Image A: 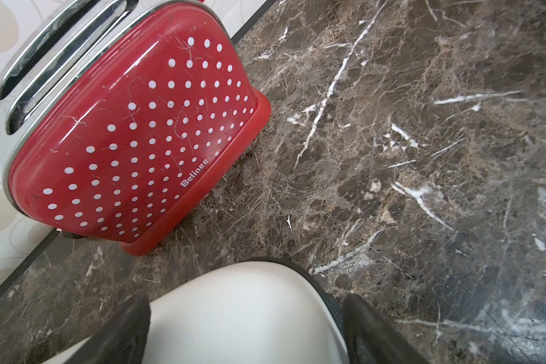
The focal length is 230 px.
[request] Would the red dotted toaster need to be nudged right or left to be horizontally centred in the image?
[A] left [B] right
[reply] [B] right
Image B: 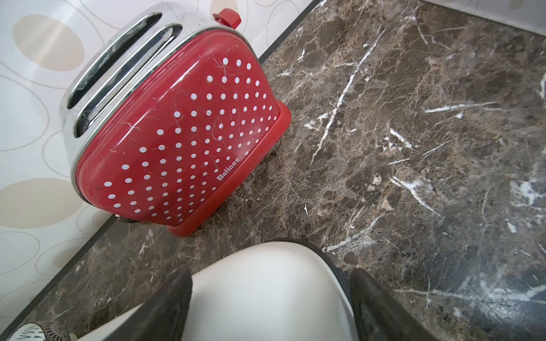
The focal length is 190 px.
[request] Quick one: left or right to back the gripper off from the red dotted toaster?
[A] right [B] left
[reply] [A] right
